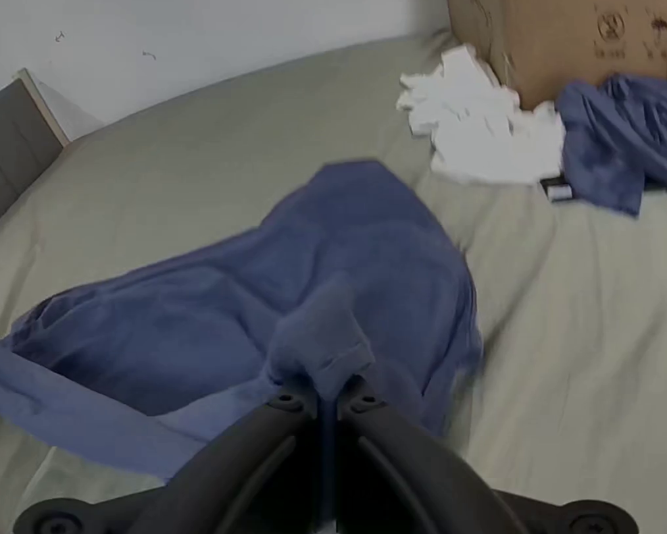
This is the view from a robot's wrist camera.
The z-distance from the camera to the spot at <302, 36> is 0.914 meters.
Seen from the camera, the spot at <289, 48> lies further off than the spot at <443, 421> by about 0.705 meters.
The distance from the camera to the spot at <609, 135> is 0.317 meters.
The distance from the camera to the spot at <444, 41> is 0.751 meters.
